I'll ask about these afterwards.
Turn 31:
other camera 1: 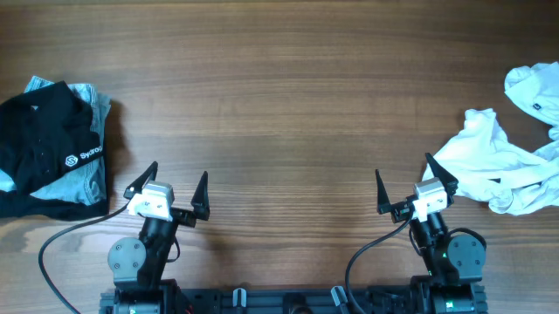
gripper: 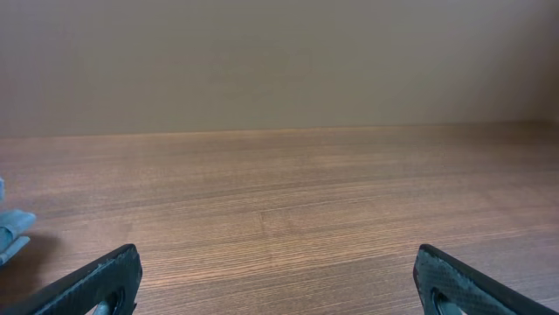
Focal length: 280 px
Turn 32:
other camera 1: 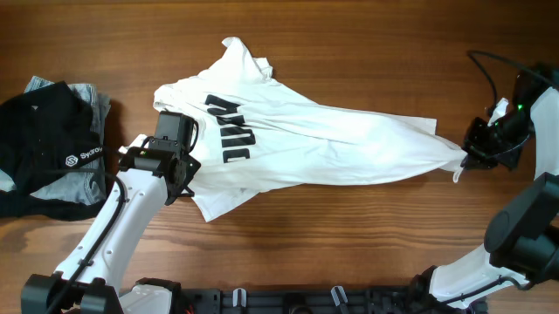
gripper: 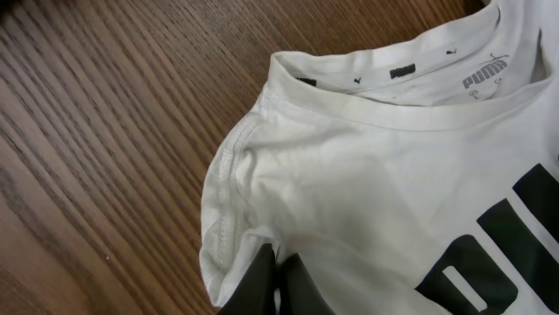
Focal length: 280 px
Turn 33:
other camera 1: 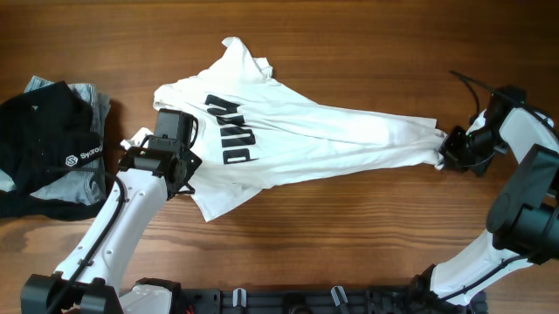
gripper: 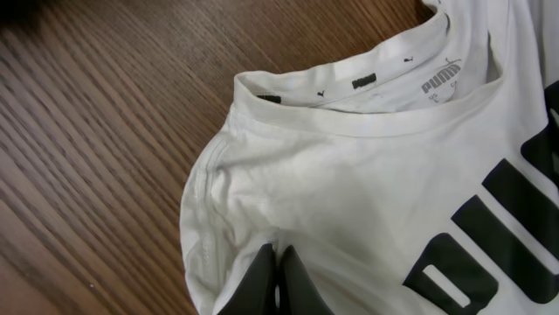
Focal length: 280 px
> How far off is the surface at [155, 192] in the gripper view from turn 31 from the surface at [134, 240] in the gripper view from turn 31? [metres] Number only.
0.095
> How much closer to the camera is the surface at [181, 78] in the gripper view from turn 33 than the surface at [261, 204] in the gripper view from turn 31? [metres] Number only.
0.246
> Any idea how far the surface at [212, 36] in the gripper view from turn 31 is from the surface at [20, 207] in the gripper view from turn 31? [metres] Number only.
0.378
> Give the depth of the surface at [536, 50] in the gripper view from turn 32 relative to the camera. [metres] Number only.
0.158
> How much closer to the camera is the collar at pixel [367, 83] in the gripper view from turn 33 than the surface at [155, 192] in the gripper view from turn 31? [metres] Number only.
0.252
